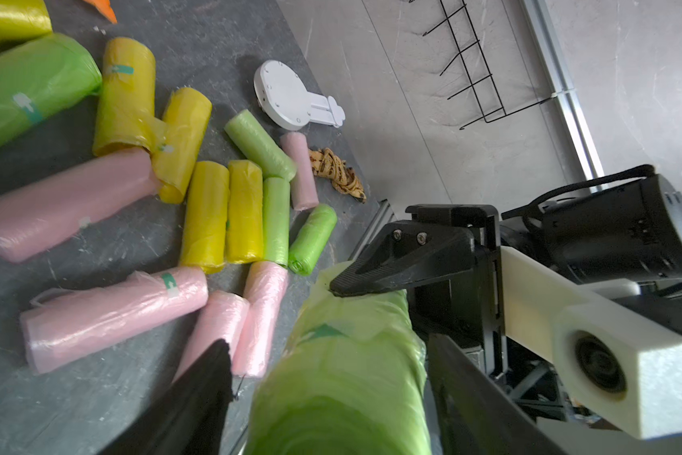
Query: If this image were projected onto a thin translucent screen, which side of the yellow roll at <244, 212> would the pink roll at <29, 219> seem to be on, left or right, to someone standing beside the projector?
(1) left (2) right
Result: 1
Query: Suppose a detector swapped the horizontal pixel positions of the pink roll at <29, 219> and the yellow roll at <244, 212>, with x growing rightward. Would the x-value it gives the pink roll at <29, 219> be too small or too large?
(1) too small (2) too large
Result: 2
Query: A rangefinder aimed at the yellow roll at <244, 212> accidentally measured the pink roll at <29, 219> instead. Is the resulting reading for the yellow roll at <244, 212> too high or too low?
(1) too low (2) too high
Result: 1
